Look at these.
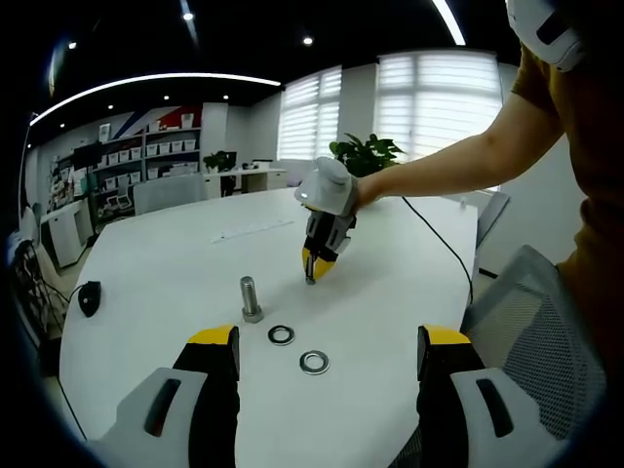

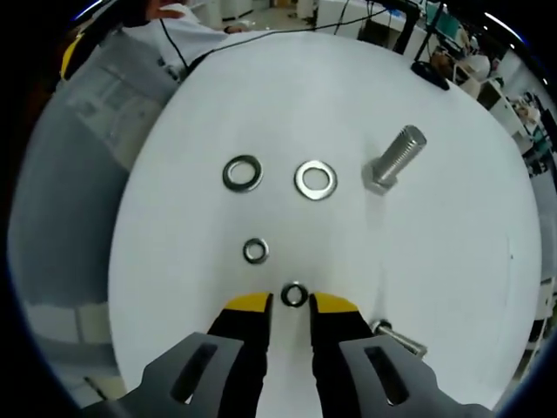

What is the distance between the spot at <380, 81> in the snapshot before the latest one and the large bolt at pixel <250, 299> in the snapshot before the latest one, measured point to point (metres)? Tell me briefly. roughly 2.950m
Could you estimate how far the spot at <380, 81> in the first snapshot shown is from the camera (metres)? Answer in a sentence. It's about 2.060m away.
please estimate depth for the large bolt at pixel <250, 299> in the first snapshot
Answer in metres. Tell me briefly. Around 0.260m.
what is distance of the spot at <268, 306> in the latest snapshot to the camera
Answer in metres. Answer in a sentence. That's 0.086m.
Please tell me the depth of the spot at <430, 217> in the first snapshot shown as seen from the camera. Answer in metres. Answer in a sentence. The spot at <430, 217> in the first snapshot shown sits about 0.904m away.
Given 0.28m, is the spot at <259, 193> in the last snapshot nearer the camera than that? Yes
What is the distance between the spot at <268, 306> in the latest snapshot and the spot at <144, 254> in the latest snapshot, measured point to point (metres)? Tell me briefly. Somewhere around 0.125m.
